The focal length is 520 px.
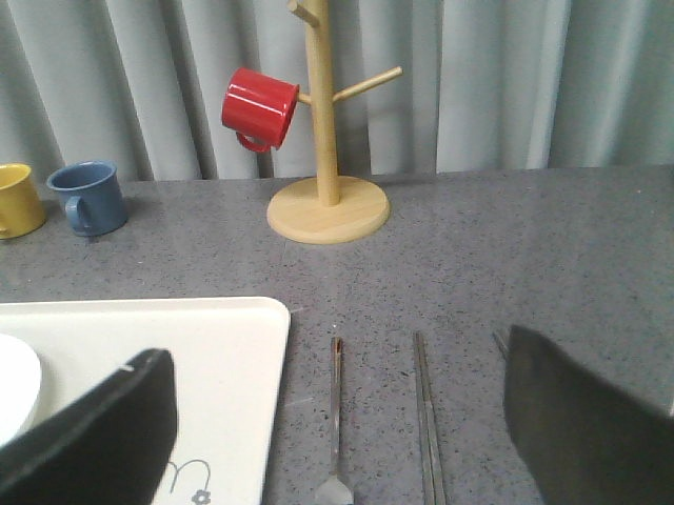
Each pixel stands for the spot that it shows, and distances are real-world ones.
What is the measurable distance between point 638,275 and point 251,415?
381mm

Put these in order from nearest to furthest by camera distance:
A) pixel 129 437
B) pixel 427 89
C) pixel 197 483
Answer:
pixel 129 437 → pixel 197 483 → pixel 427 89

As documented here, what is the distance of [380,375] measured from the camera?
41.3cm

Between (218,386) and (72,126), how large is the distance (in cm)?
48.3

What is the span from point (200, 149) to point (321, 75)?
268mm

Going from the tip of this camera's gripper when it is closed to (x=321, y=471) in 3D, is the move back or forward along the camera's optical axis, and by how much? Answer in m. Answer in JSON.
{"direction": "forward", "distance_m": 0.229}

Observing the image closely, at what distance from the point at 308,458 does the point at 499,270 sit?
0.270m

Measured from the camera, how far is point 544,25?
0.609 m

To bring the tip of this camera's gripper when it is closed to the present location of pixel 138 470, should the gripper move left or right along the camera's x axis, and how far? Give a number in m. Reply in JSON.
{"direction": "left", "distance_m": 0.039}

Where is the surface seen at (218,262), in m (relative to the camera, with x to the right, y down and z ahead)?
(-0.123, 0.024, 0.555)

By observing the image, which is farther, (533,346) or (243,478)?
(243,478)

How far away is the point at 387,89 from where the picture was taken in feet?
2.154

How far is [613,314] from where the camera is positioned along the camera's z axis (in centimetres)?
45.5

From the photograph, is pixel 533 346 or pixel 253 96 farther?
pixel 253 96

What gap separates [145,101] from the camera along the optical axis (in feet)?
2.232

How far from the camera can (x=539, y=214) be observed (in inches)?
23.63

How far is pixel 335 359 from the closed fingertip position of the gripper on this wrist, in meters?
0.317

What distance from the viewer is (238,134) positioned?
0.601m

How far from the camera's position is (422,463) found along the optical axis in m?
0.347

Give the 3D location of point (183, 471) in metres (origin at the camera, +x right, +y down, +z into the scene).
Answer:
(-0.101, 0.156, 0.351)

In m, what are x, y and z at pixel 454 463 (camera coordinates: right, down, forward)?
(0.080, 0.148, 0.345)

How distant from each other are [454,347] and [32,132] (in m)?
0.651

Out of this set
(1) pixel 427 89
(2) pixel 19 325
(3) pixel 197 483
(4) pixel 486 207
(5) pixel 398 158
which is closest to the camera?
(3) pixel 197 483

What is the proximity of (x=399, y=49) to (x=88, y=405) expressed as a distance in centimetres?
61.4

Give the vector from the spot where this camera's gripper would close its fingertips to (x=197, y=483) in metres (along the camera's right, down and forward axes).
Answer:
(-0.092, 0.128, 0.227)

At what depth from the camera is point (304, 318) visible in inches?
18.67

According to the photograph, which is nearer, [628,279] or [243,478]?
[243,478]
